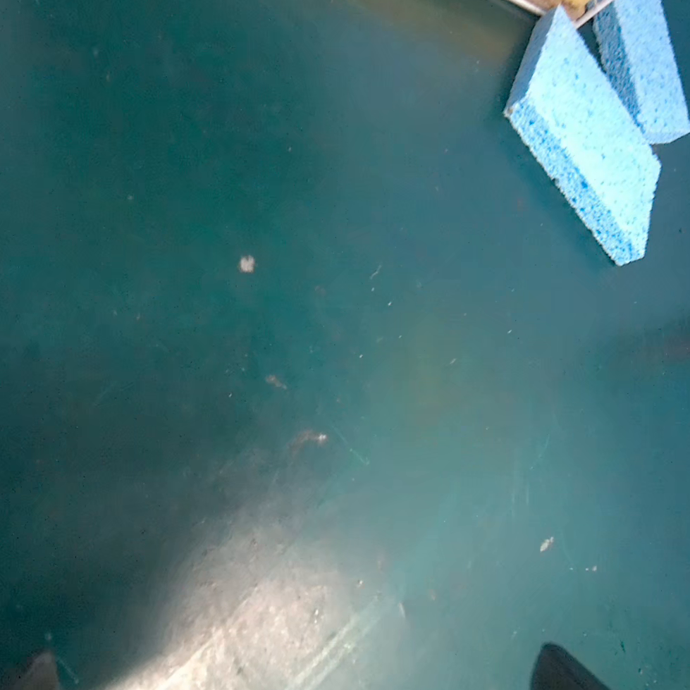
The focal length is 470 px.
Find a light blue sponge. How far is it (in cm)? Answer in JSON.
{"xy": [568, 115], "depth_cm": 24.8}
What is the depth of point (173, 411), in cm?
14.1
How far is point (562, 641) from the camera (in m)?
0.224
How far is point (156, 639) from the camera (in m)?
0.133
